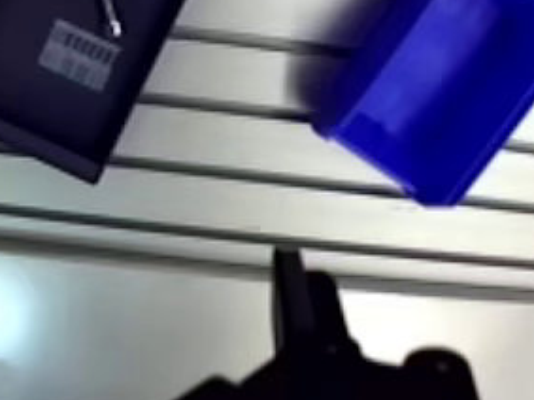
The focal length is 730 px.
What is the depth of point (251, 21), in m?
0.497
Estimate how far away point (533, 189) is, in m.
0.547
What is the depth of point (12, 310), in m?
0.563
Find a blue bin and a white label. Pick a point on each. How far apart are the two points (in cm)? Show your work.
Blue bin: pixel (448, 72), depth ≈ 51.2 cm
White label: pixel (78, 55), depth ≈ 49.6 cm
Gap across the image ≈ 26.7 cm
Depth gap = 51.2 - 49.6 = 1.6 cm
Straight-line distance = √(gap across the image² + depth gap²) = √(26.7² + 1.6²) = 26.7 cm
